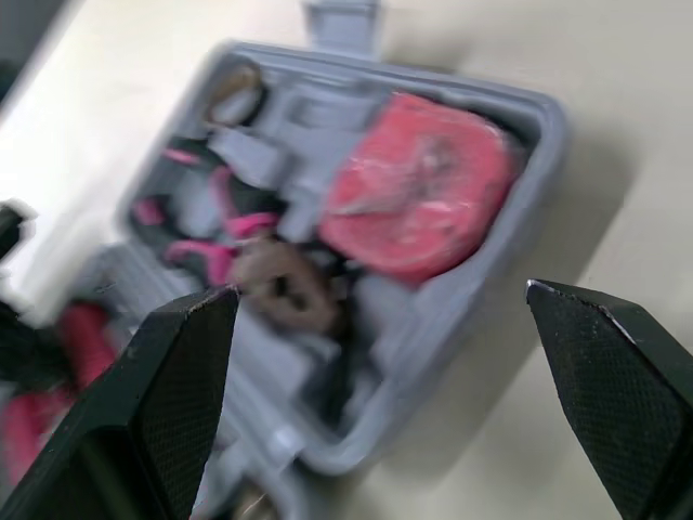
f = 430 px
depth from camera for the tape measure located at (416, 199)
Tell me briefly.
Depth: 0.128 m.
The spot at pixel (639, 203) and the spot at pixel (335, 156): which of them is farther from the lens? Tell me briefly.
The spot at pixel (335, 156), it's more distant.
Give me the range from the camera to the spot at pixel (418, 406). Tell me briefly.
Estimated at 0.114 m.
How far is the spot at pixel (245, 51) from where the picture was taken? Tell me briefly.
The spot at pixel (245, 51) sits about 0.230 m away.
how far is it the tape measure located at (416, 199) to the spot at pixel (468, 478)
Tell me briefly.
I'd say 0.079 m.
